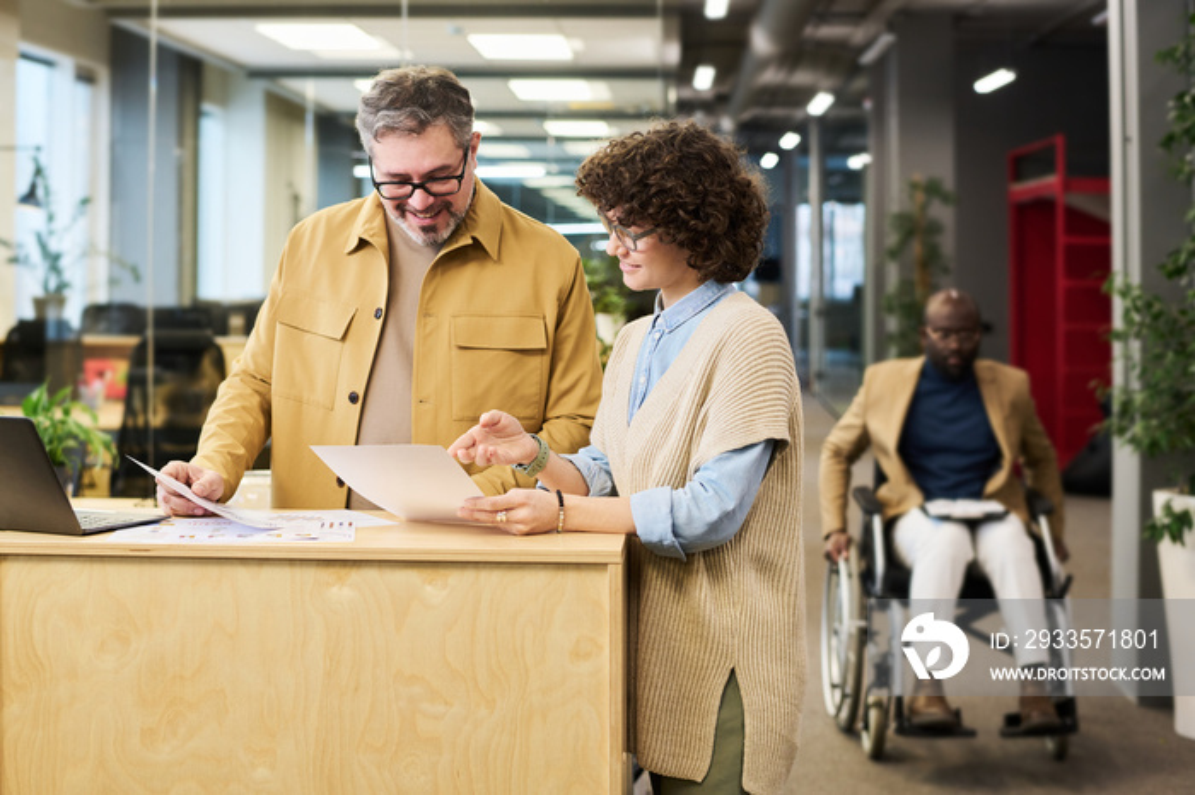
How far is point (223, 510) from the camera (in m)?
1.73
